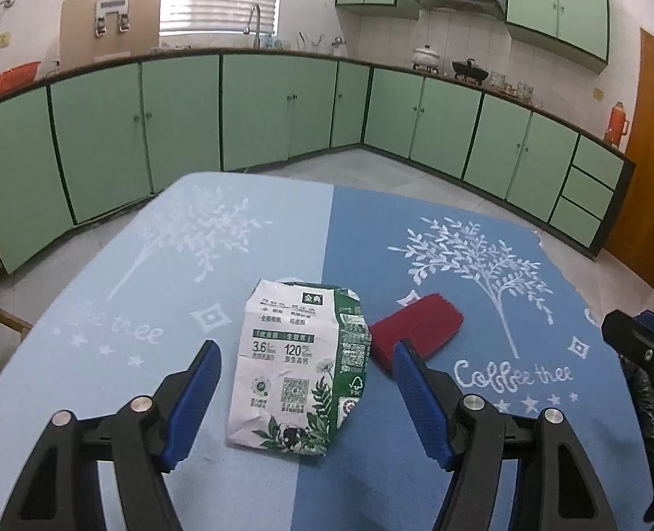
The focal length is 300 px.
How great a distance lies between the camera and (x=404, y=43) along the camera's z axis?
6.954 feet

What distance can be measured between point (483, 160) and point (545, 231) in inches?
25.75

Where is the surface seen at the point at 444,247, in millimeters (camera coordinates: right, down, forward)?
(132, -19, 317)

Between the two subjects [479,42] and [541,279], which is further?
[479,42]

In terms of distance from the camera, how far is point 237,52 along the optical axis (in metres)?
1.192

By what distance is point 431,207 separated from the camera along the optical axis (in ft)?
1.295

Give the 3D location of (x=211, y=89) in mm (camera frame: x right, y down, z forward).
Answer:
(-558, -878, 1217)

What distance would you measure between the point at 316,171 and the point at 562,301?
173.0 centimetres

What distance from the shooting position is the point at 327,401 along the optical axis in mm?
137

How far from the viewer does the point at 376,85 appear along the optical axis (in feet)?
6.715

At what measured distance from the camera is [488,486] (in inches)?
1.73

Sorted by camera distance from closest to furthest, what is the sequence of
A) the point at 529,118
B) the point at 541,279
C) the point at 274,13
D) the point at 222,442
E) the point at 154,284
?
the point at 222,442 < the point at 154,284 < the point at 541,279 < the point at 529,118 < the point at 274,13

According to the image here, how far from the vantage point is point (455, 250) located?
0.315 m

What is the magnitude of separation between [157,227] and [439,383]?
0.306m

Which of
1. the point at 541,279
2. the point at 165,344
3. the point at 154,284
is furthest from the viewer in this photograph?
the point at 541,279

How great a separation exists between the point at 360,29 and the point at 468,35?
1104 millimetres

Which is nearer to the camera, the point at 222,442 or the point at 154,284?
the point at 222,442

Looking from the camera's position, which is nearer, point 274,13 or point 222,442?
point 222,442

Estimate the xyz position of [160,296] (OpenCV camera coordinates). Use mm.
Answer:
(-131, 25, 210)

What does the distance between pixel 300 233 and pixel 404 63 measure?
9.038ft

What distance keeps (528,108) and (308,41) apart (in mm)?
1758

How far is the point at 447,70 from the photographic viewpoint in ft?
6.615

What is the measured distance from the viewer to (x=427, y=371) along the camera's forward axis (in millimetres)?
91
